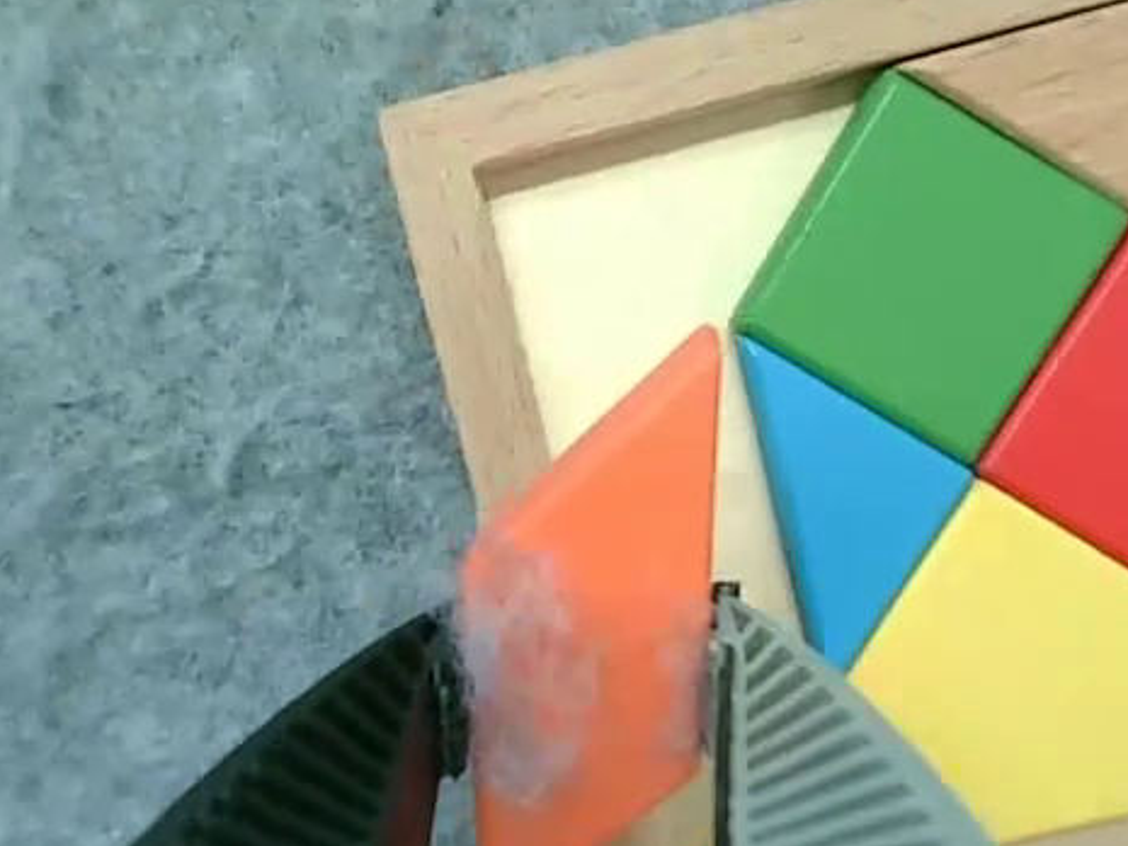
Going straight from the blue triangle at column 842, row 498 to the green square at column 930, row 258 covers 3.1cm.
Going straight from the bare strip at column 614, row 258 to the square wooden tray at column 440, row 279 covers 2.3cm.
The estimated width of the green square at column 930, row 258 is 3.5cm.
